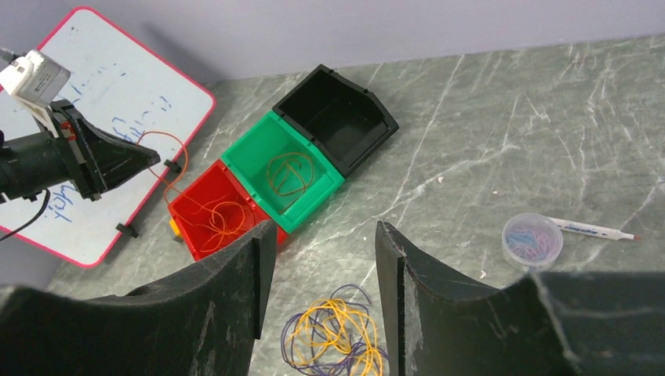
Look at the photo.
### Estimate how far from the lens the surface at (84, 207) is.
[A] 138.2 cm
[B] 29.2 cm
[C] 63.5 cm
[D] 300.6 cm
C

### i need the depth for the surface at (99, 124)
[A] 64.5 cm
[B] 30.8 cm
A

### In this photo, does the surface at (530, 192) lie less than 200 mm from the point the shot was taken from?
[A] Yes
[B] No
B

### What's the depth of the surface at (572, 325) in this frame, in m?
0.031 m

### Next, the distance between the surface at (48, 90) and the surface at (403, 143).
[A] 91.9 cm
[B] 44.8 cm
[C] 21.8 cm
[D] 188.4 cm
B

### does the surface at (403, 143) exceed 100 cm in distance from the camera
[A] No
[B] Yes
A

